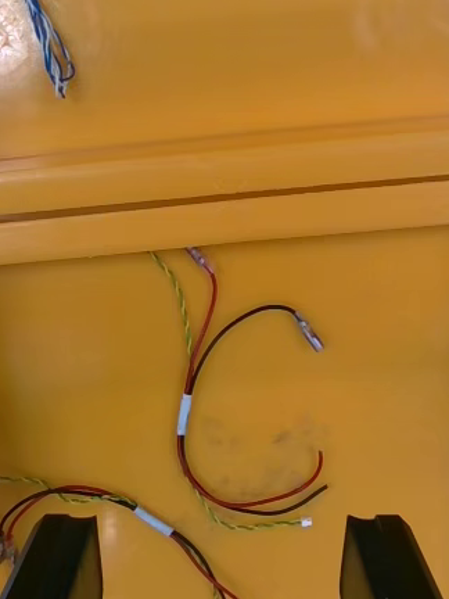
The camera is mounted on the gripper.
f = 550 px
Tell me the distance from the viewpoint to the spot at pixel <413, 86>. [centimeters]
I'd estimate 23 cm.
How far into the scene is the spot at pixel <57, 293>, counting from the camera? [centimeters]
27 cm from the camera.
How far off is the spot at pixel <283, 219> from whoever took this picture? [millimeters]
It's about 189 mm away.
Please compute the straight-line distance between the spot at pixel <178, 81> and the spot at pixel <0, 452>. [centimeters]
About 21 cm apart.
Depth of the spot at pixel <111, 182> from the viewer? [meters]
I'd estimate 0.19 m.
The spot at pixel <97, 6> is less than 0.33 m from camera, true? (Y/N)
Y.
